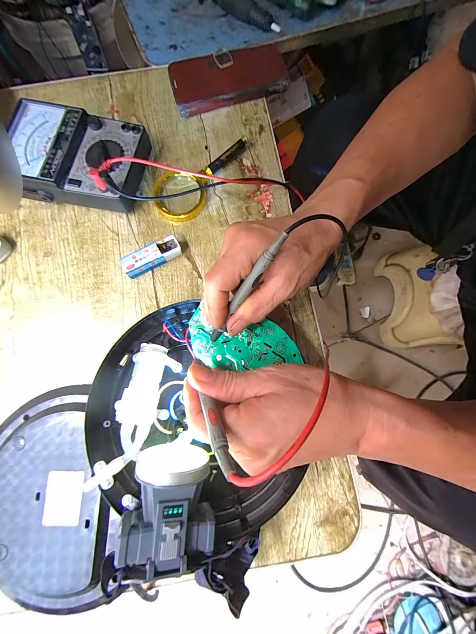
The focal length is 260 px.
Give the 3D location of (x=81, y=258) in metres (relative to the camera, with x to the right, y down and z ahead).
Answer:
(-0.203, -0.076, 0.334)

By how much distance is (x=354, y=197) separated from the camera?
234 mm

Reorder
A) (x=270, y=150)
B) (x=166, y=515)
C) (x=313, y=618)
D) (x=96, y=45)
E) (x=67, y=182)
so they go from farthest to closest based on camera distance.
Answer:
(x=313, y=618) > (x=96, y=45) > (x=270, y=150) > (x=67, y=182) > (x=166, y=515)

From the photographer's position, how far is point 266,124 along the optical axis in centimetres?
37.3

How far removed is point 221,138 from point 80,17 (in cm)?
51.7

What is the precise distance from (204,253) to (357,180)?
186 millimetres

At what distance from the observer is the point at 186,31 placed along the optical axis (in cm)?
41.4

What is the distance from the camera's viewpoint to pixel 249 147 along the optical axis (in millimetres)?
359

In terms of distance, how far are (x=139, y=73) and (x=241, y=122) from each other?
176mm

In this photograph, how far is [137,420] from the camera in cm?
24.6

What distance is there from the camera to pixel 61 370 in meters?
0.301

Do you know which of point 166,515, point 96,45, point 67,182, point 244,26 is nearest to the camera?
point 166,515

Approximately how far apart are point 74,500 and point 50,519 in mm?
28

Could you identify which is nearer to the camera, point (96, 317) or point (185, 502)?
point (185, 502)

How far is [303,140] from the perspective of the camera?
2.096ft

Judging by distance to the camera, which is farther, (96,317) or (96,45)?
(96,45)

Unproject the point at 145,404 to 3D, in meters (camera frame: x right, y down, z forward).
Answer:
(-0.091, 0.087, 0.253)

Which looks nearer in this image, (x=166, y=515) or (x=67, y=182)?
(x=166, y=515)

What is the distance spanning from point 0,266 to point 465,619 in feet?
3.810

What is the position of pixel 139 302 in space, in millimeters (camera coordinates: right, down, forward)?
(-124, -19, 322)

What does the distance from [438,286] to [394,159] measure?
1.388 feet

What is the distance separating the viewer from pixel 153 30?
16.54 inches

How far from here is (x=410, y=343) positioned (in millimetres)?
734
